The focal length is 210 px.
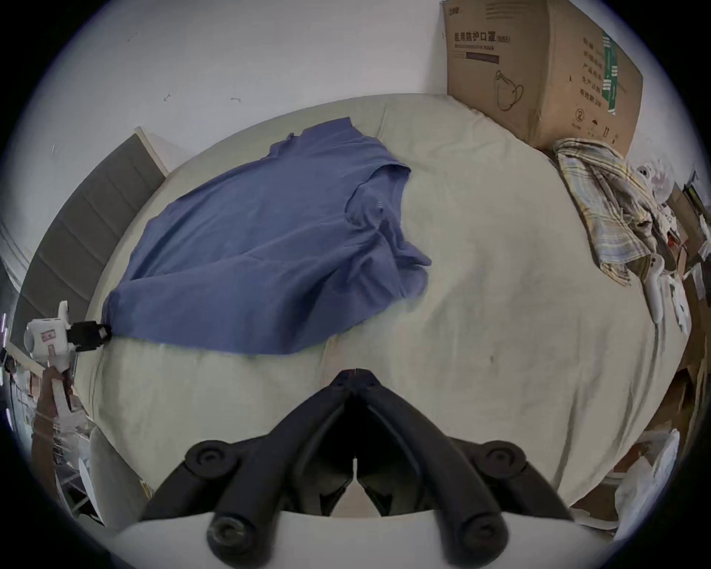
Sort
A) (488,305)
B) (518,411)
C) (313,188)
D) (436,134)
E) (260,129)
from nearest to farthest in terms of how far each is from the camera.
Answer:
(518,411)
(488,305)
(313,188)
(436,134)
(260,129)

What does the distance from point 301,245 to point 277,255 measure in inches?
1.23

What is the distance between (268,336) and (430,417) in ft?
0.526

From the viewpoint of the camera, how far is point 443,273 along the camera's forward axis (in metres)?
0.184

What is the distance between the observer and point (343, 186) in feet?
0.883

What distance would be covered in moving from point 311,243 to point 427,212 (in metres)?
0.137

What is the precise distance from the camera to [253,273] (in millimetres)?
226

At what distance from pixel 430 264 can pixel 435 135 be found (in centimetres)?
33.7

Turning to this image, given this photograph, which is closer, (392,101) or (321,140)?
(321,140)

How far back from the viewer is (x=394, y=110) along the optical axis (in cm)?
46.5

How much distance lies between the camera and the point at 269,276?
0.218m

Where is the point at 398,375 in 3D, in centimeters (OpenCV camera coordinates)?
(3.3, 6.9, 14.9)

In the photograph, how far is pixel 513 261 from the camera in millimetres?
177

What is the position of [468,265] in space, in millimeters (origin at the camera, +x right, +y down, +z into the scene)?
(109, -19, 184)

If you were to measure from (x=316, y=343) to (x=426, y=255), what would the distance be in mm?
132

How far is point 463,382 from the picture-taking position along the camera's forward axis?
0.443 feet

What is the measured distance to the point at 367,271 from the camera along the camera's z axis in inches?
7.68

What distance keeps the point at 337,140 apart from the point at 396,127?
13.9cm

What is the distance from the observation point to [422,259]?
19.2 centimetres

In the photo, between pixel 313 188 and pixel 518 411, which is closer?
pixel 518 411

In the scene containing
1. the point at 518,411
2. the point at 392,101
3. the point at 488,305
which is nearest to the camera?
the point at 518,411

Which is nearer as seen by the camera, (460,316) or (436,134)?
(460,316)

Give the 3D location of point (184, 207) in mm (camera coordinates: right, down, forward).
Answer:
(-401, -182, 365)
